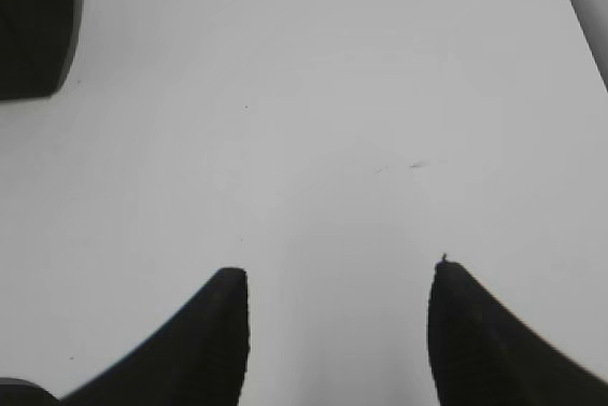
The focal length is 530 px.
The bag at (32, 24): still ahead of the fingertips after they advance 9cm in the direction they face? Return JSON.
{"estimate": true}
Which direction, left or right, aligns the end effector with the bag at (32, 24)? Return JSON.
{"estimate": "left"}
